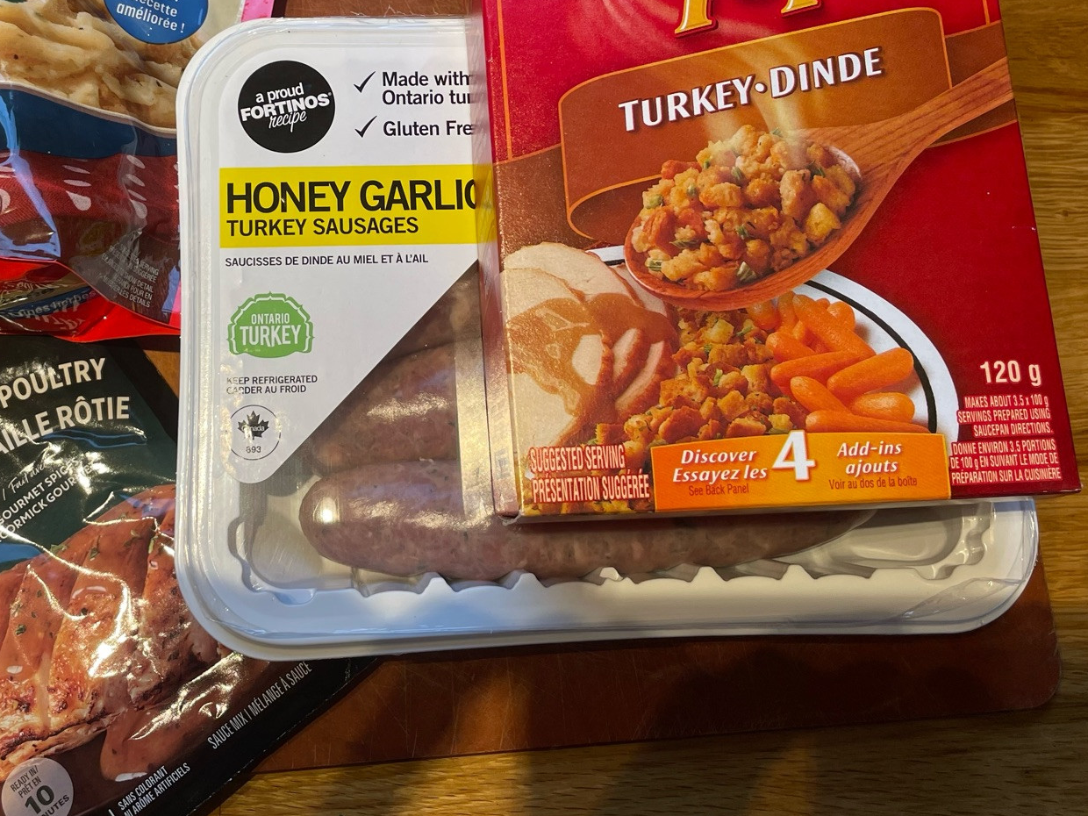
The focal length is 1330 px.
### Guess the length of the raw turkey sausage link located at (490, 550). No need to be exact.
Roughly 6in at its longest.

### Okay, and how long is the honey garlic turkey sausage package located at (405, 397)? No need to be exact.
Looks like 9in.

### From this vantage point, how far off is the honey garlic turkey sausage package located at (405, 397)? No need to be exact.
The honey garlic turkey sausage package located at (405, 397) sits about 14in away.

